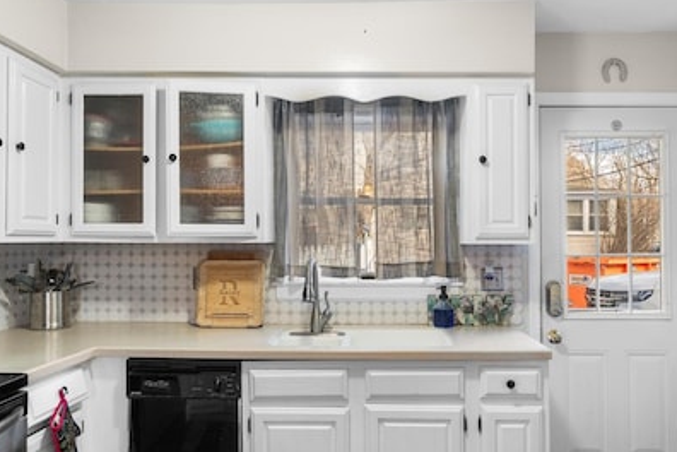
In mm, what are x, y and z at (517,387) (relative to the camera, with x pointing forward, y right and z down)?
(2249, 715, 645)

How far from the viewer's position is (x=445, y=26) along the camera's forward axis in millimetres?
2656

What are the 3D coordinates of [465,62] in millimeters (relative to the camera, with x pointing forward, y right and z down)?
(2642, 587, -745)

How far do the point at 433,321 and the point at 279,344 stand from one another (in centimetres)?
84

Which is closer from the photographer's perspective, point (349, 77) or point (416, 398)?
point (416, 398)

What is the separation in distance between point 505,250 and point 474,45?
102 centimetres

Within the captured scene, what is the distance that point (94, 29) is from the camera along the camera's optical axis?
2763 mm

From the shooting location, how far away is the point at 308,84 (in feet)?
9.03

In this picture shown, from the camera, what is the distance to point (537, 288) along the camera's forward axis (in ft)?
9.55

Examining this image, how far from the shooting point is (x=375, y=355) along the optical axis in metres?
2.27

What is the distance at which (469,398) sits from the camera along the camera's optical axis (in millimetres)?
2268

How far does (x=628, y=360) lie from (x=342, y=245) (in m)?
1.59

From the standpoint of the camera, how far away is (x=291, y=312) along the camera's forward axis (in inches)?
117

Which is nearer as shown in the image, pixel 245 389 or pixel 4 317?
pixel 245 389

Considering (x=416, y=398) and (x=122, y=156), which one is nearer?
(x=416, y=398)

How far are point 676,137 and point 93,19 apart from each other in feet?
9.62

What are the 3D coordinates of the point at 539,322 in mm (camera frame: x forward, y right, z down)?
(2899, 1034, 496)

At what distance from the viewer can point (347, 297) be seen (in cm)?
294

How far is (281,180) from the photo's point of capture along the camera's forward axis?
2.87m

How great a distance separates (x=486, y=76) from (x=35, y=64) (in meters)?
1.99

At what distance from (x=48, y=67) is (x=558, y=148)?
248 centimetres
